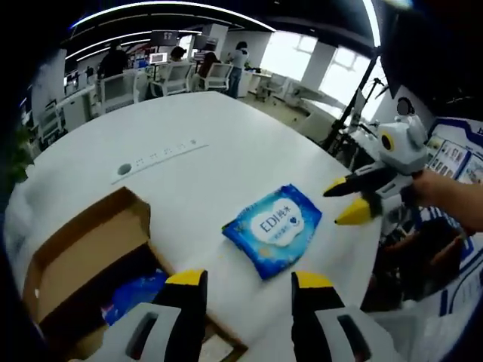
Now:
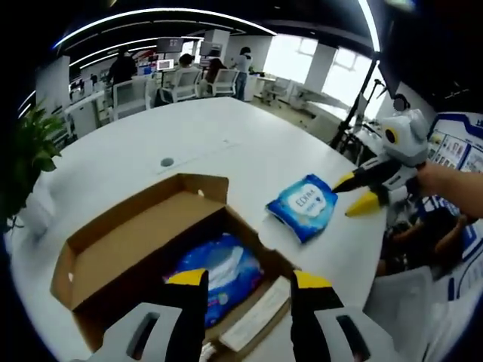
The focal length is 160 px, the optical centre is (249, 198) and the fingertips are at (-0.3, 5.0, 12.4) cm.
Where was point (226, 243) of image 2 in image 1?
[158, 282]
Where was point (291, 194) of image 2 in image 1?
[256, 214]
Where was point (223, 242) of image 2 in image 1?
[157, 279]
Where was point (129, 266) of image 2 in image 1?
[76, 289]
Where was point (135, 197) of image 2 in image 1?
[84, 214]
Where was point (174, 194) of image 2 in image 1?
[121, 210]
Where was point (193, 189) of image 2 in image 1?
[134, 208]
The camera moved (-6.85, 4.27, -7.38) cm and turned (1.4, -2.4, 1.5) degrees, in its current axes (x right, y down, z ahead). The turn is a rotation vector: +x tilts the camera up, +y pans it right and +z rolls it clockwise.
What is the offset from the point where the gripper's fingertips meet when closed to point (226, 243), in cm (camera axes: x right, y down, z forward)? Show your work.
In image 1: (158, 282)
Lens distortion: too large to triangulate
Depth ≈ 22.4 cm
Right of the camera ≈ -3.4 cm
Down from the camera ≈ 6.6 cm
Offset = (right, down, depth) - fingertips = (-3.4, 6.6, 22.4) - (-0.3, 5.0, 12.4) = (-3.1, 1.6, 10.0) cm
Between the fingers? no
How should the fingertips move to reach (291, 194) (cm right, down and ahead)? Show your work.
In image 1: (256, 214)
Lens distortion: small
Corrected for the turn = (256, 214) rotated by (-1.4, 2.4, -1.5) degrees = (263, 218)
Shift in x = 263 - 291 = -28 px
Pixels from centre = 263 - 249 = 14 px
Depth = (focal length × move right - pixels from centre × move ahead) / shift = (160 × (-6.85) - 14 × (-7.38)) / (-28) = (-1096 - (-103.32)) / (-28) = -992.68 / (-28) = 35.5 cm
Right of the camera ≈ 9.6 cm
Down from the camera ≈ -1.0 cm
Offset = (right, down, depth) - fingertips = (9.6, -1.0, 35.5) - (-0.3, 5.0, 12.4) = (9.9, -6.0, 23.1) cm
Between the fingers? no
